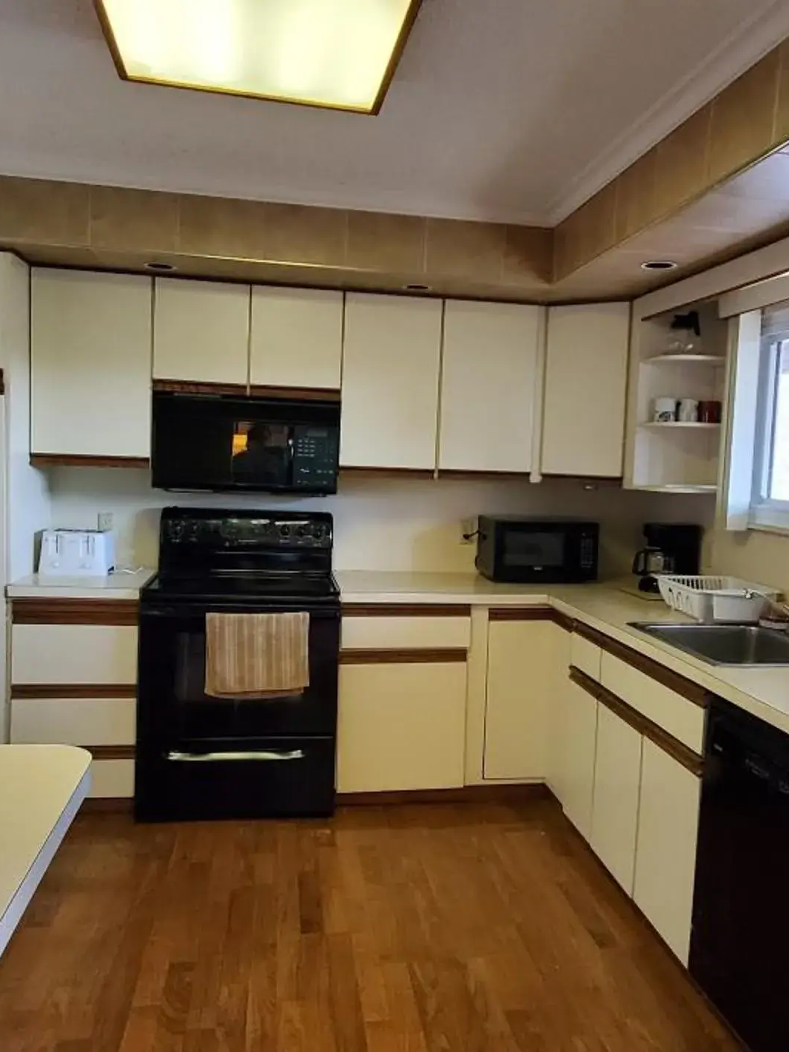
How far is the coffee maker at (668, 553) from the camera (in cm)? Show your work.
Edge pixels: (652, 522), (652, 592)
Physical size ~ 28.0 cm
Size in the image = 592 - 522 = 70 px
Focal length ~ 810 px
Distance from the camera = focal length * physical size / size in the image = 810 * 28.0 / 70 = 324.0 cm
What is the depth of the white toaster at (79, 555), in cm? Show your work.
Edge pixels: (36, 551), (115, 554)
Physical size ~ 30.1 cm
Size in the image = sqrt((115 - 36)**2 + (554 - 551)**2) = 79 px
Distance from the camera = focal length * physical size / size in the image = 810 * 30.1 / 79 = 308.6 cm
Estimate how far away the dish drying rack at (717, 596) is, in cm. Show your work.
Edge pixels: (658, 592), (779, 595)
Physical size ~ 38.2 cm
Size in the image = sqrt((779 - 658)**2 + (595 - 592)**2) = 121 px
Distance from the camera = focal length * physical size / size in the image = 810 * 38.2 / 121 = 255.7 cm
